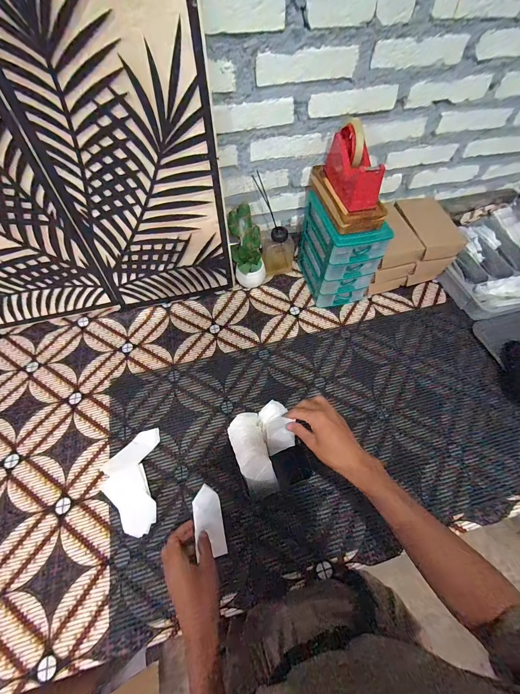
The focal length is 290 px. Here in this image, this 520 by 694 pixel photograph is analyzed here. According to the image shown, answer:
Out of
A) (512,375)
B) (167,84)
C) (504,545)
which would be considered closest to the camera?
(167,84)

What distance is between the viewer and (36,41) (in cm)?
39.3

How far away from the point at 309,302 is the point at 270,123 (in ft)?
1.299

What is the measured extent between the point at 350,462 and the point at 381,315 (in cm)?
45.8

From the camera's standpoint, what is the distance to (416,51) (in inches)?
21.01

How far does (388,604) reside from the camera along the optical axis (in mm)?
400

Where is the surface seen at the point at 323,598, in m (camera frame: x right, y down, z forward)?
(0.090, 0.356, 0.413)

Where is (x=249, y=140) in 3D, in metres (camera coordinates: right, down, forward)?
(-0.021, -0.418, 0.589)

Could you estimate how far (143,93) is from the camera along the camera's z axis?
46.2 centimetres

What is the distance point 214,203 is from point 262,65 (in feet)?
0.781

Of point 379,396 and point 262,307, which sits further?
point 262,307

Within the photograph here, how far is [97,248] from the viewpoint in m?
0.630

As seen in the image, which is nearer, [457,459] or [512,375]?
[457,459]

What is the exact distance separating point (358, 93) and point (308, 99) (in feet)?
0.331

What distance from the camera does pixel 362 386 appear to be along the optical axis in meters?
0.650

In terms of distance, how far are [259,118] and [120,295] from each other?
49.9 cm

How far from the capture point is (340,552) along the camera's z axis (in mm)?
490

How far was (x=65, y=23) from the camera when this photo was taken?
0.389m

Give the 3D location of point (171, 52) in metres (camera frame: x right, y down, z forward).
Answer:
(-0.133, -0.439, 0.435)

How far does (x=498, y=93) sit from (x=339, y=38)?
0.407 meters

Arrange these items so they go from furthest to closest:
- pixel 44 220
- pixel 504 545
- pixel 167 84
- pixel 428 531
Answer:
1. pixel 504 545
2. pixel 44 220
3. pixel 167 84
4. pixel 428 531

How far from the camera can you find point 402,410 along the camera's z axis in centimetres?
61.7

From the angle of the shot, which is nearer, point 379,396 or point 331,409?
point 331,409
